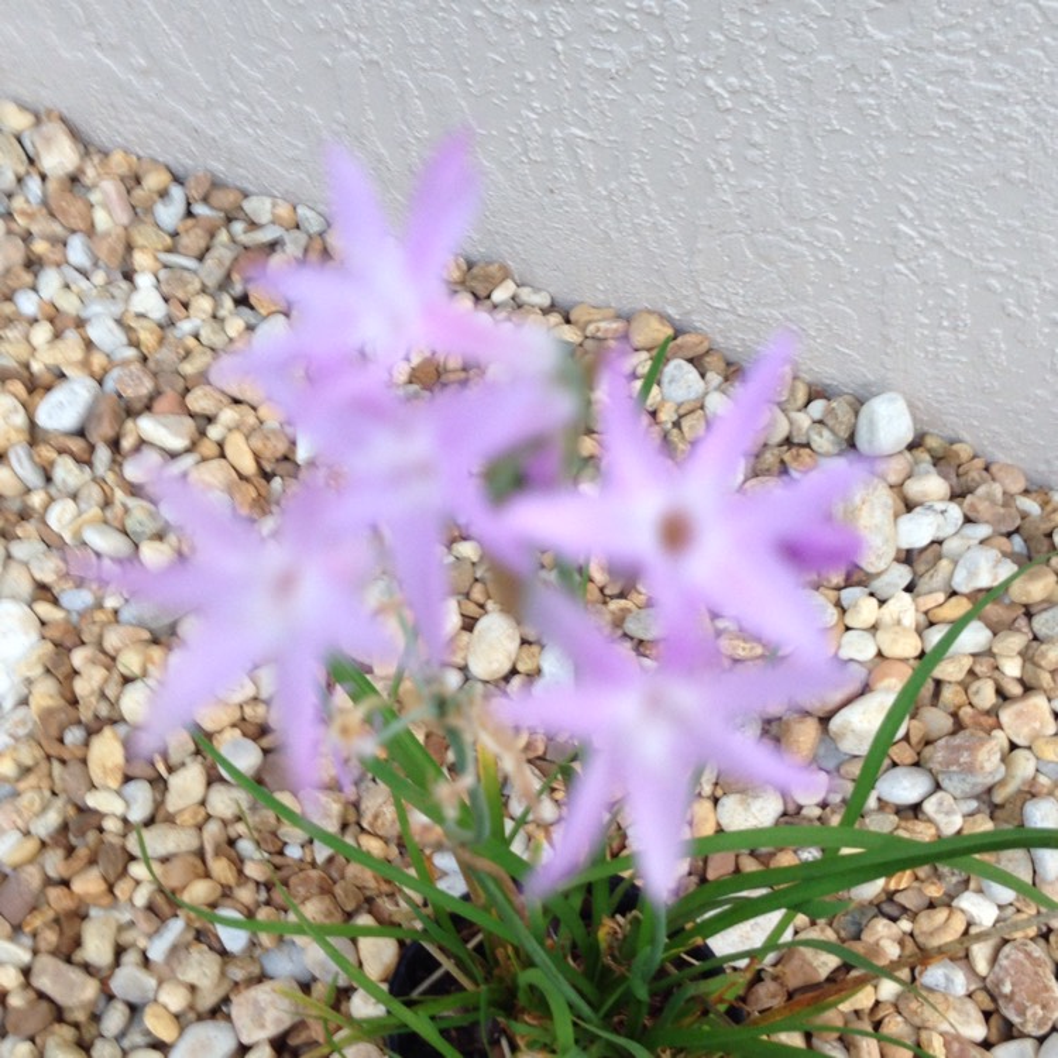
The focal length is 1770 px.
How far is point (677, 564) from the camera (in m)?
0.15
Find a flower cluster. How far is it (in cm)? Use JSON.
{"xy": [442, 485], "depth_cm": 15.3}
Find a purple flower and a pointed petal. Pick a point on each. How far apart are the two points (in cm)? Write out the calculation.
Purple flower: pixel (706, 518), depth ≈ 15.7 cm
Pointed petal: pixel (299, 714), depth ≈ 16.1 cm
Offset across the image ≈ 4.1 cm
Depth offset = 16.1 − 15.7 = 0.4 cm
Straight-line distance = √(offset across the image² + depth offset²) = √(4.1² + 0.4²) = 4.1 cm
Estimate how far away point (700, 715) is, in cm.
15.9
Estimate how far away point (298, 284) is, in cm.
16.3
